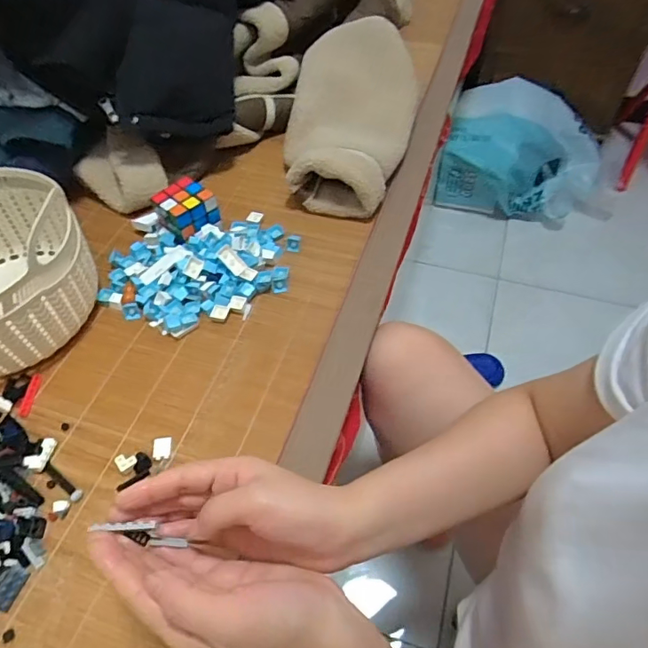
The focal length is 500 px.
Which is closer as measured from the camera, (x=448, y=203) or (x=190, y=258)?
(x=190, y=258)

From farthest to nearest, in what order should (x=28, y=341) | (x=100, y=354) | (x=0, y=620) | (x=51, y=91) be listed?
(x=51, y=91), (x=100, y=354), (x=28, y=341), (x=0, y=620)

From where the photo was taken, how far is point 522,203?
1.368m

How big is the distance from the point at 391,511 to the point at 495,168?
1.208 meters

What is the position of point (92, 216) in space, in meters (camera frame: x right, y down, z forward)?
(-0.330, -0.154, 0.713)

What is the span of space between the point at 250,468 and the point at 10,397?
1.131 feet

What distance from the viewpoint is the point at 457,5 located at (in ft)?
3.992

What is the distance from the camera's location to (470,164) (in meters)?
1.303

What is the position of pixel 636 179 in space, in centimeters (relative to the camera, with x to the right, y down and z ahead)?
(89.1, -41.2, 142.5)

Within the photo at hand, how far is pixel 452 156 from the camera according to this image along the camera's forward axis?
1.291 meters

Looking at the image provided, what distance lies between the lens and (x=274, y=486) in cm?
31.9

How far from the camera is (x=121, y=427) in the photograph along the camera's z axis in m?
0.503

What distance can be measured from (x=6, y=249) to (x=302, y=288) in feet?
1.278

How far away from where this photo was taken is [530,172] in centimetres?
137.1

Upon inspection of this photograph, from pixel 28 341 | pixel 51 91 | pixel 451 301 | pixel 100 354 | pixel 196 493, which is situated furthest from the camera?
pixel 451 301

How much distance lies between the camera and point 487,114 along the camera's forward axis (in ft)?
4.321

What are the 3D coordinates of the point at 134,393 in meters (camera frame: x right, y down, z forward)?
(-0.201, 0.074, 0.528)

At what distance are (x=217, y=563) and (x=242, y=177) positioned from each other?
561mm

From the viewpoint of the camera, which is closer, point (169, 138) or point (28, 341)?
point (28, 341)

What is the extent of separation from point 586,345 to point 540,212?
379 mm

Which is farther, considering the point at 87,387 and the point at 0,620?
the point at 87,387

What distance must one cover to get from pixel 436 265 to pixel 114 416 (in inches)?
37.07

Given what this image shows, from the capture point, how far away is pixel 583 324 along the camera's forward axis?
126.1 cm
